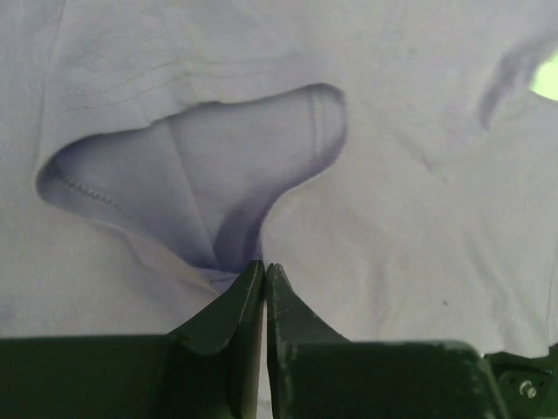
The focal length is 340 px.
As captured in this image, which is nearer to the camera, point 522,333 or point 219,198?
point 219,198

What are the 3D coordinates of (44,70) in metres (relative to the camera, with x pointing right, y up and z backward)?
(-0.094, 0.055, -0.131)

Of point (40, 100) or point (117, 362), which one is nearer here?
point (117, 362)

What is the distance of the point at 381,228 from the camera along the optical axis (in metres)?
0.20

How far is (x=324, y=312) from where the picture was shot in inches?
8.25

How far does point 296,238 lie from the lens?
18.9cm

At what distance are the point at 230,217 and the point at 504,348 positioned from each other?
253 mm

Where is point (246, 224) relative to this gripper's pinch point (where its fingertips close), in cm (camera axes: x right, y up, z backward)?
(-1.2, 1.8, -2.8)

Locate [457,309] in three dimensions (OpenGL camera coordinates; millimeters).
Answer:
(127, -71, -247)

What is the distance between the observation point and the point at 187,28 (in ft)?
0.47

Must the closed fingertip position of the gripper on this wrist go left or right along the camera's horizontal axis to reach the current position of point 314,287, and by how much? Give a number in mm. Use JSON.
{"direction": "right", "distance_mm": 26}

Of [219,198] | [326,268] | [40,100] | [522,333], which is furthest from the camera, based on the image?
[522,333]

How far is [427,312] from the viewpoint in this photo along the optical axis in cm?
23.8

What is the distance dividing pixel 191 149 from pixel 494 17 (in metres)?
0.18

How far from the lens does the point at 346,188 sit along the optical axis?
190mm

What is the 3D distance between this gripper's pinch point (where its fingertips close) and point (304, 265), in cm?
5.1

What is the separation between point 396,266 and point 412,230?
0.03 meters

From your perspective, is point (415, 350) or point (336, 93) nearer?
point (415, 350)

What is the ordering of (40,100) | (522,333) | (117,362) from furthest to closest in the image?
(522,333) → (40,100) → (117,362)

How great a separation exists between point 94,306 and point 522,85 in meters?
0.28

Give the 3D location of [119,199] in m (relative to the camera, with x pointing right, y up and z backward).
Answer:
(-0.075, 0.006, -0.154)

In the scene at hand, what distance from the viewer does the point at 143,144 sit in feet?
0.49

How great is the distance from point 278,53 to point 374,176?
84mm

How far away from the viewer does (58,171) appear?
142mm

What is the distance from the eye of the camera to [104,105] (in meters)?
0.14

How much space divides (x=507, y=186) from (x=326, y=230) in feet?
0.45

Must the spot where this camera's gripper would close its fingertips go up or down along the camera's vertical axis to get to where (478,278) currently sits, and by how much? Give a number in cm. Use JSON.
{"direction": "down", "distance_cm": 2.3}
